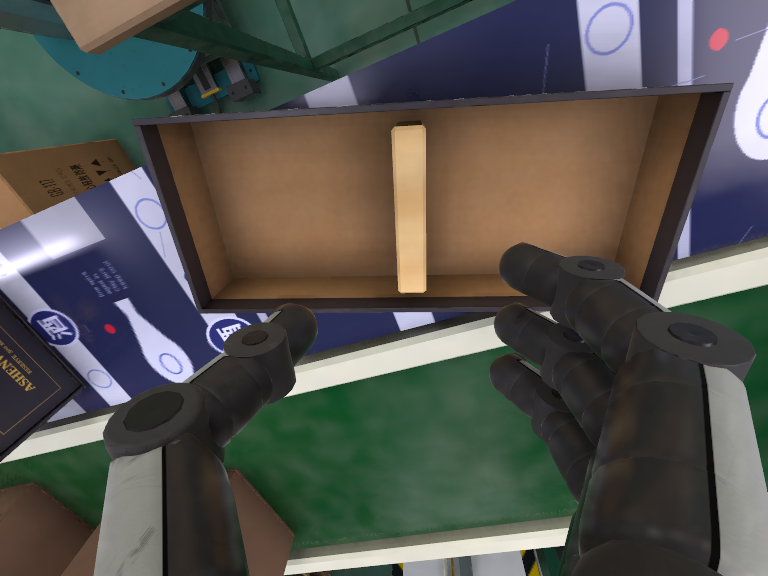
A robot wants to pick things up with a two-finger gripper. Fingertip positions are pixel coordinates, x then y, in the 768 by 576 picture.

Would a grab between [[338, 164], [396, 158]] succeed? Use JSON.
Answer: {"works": false, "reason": "finger_hits_object"}

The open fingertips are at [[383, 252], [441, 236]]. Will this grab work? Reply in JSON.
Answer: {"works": true}

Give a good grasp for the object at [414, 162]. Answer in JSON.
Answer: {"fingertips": [[381, 207], [440, 205]]}

